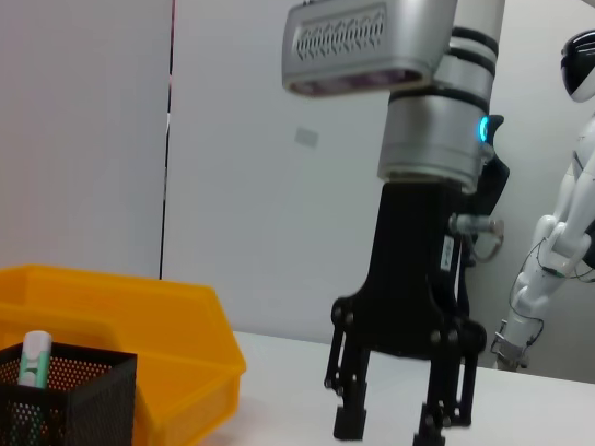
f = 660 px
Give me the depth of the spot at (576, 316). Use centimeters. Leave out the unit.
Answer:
226.9
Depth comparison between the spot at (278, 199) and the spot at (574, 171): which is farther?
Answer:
spot at (574, 171)
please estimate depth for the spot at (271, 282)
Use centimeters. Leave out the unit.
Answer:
86.9
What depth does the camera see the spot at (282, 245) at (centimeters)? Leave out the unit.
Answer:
86.2
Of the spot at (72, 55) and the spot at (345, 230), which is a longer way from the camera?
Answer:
spot at (345, 230)
